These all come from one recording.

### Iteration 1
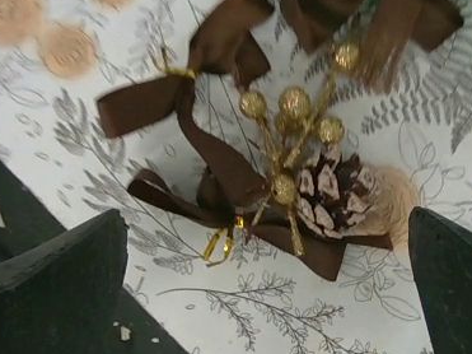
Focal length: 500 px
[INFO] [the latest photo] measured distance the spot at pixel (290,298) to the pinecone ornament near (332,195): 2.3in

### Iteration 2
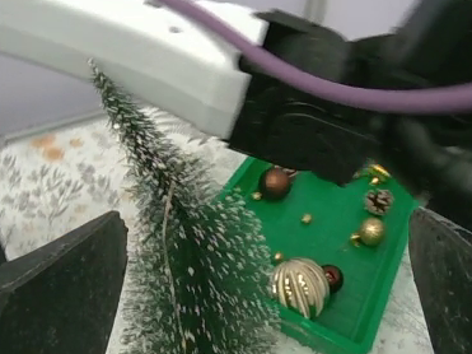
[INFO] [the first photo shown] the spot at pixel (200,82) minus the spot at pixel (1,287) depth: 6.3in

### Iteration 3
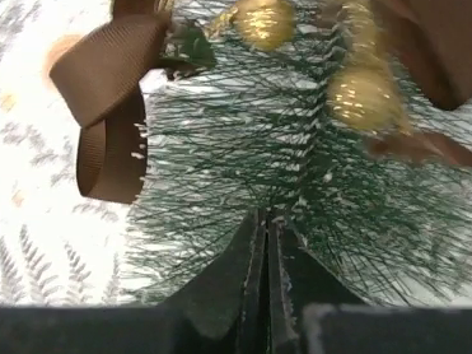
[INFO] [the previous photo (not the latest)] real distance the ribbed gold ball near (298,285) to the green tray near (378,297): 3.9in
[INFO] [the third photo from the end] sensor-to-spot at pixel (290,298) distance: 9.4in
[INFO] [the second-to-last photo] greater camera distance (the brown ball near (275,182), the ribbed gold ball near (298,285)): the brown ball
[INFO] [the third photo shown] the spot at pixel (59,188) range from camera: 12.9in
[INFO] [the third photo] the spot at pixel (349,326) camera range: 1.3in
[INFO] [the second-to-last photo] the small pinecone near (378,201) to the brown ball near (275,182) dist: 6.0in
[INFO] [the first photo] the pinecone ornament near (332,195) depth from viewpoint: 8.2in
